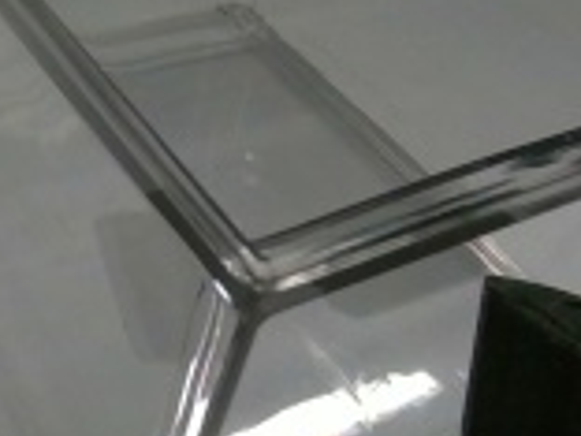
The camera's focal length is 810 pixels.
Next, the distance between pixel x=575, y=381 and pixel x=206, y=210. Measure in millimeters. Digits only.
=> 44
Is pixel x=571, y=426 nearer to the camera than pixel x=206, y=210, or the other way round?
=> pixel x=206, y=210
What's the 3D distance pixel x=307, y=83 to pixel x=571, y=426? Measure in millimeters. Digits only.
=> 210
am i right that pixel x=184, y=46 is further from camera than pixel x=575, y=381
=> yep
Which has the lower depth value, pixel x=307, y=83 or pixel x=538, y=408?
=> pixel x=538, y=408
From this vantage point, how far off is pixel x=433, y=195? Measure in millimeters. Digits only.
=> 71
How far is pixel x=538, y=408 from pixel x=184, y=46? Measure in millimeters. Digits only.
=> 220
